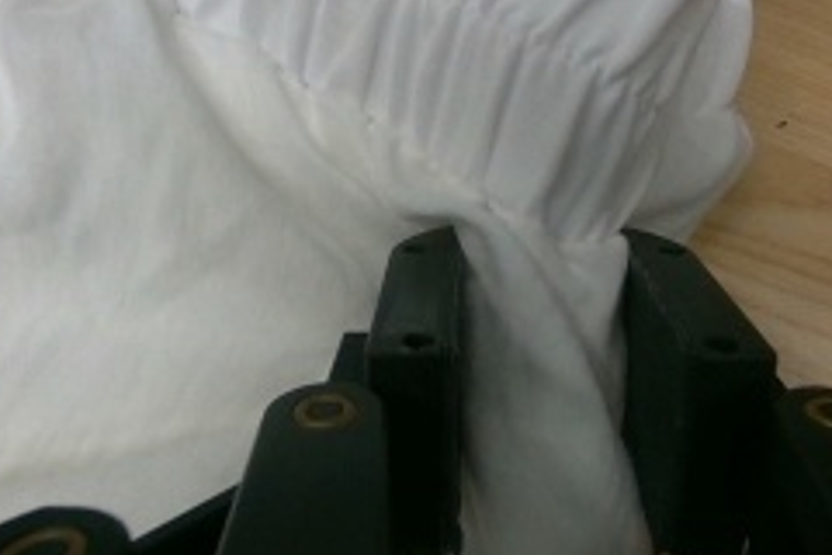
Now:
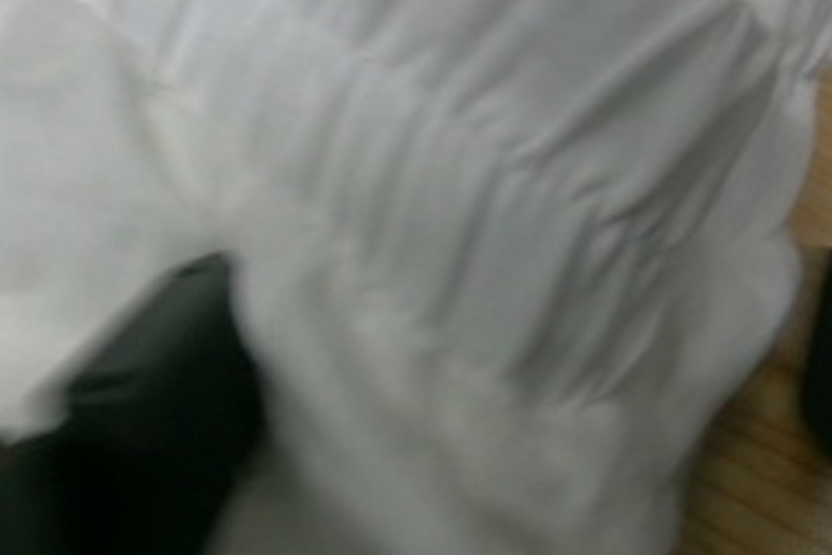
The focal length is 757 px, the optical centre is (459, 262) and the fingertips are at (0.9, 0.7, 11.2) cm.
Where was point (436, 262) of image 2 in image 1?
[476, 130]
